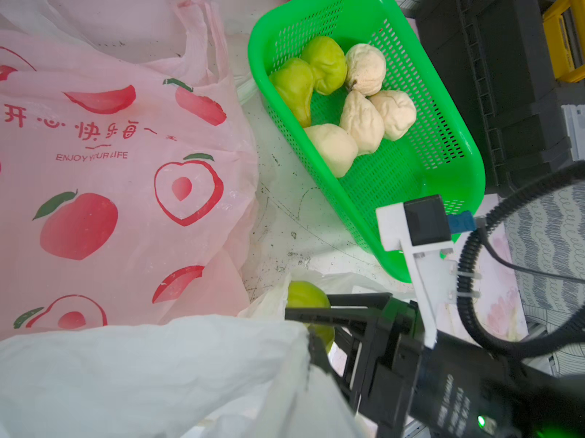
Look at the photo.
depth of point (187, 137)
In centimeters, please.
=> 25.4 centimeters
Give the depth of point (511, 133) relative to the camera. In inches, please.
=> 14.7 inches
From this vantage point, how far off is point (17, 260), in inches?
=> 8.0 inches
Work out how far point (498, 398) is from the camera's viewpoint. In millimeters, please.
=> 133 millimeters
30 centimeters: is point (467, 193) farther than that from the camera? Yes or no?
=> Yes
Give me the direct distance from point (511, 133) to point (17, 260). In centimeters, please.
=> 61.2 centimeters
